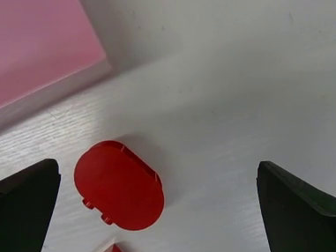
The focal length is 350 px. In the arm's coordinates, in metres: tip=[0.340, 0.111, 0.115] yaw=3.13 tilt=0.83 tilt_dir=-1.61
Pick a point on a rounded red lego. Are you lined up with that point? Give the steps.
Rounded red lego: at (119, 186)
Where the gripper would land if it went straight down: (159, 145)
Offset right in the image ≈ -0.025 m
Offset up in the image ≈ -0.022 m
Image right, in the arm's axes = (cos(yaw), sin(yaw)) = (cos(3.13), sin(3.13)) = (-1.000, 0.012)
Image up, in the arm's axes = (-sin(yaw), cos(yaw)) = (-0.012, -1.000)
Move = offset right × image right + offset up × image up = -0.025 × (-1.000, 0.012) + (-0.022) × (-0.012, -1.000) = (0.025, 0.022) m
Goal = tip + move = (0.340, 0.111) + (0.025, 0.022) = (0.365, 0.133) m
Length of the move = √(0.025² + 0.022²) = 0.033 m
Lined up (within 0.02 m)? 0.033 ≥ 0.02, so no
